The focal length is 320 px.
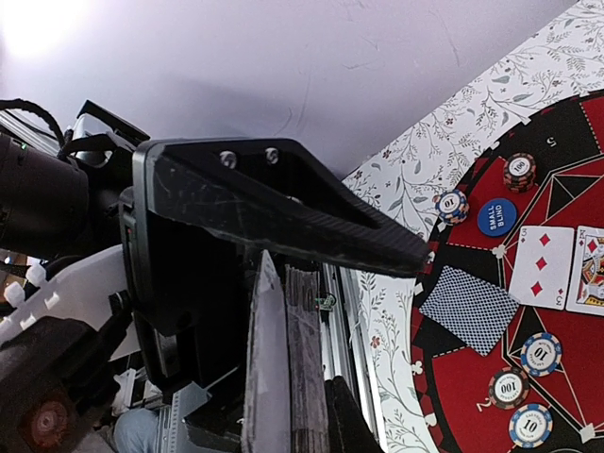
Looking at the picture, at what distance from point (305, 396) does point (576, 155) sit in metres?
0.384

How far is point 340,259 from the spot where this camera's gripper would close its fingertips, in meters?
0.047

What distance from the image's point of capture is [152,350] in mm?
126

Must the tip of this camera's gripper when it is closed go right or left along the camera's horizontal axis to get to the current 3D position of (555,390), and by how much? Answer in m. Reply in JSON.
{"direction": "right", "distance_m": 0.214}

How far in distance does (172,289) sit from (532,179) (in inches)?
14.27

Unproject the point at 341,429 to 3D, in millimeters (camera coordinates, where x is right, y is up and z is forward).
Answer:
(8, -46, 62)

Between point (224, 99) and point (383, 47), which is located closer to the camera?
point (383, 47)

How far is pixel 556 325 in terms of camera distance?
0.219 metres

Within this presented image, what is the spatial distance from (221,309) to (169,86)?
51.1cm

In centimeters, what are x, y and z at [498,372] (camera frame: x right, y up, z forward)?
(18.0, -13.6, 23.7)

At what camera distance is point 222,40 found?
45.8 cm

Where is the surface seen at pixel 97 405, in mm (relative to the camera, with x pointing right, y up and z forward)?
(-68, -60, 80)

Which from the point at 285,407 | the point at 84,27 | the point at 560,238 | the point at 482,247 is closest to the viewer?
the point at 285,407

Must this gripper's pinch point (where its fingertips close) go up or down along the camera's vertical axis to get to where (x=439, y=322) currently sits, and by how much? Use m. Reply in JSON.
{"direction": "down", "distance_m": 0.052}

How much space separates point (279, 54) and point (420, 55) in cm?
24.4

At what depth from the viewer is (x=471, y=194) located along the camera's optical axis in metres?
0.360

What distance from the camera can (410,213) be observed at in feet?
1.401

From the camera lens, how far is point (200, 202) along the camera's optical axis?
0.083 meters

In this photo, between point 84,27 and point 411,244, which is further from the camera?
point 84,27

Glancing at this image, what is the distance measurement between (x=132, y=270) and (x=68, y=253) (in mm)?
61

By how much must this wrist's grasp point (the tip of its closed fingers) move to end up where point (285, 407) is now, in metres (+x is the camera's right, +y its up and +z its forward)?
(-0.005, 0.013, -0.032)

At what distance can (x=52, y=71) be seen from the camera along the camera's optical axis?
0.445 meters

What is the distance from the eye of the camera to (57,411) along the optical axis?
0.063 meters

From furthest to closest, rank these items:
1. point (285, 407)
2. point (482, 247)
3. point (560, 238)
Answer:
point (482, 247) → point (560, 238) → point (285, 407)

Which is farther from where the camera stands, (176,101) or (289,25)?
(176,101)

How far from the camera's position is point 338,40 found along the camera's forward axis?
468 millimetres

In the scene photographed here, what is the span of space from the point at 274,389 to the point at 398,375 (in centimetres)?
30.6
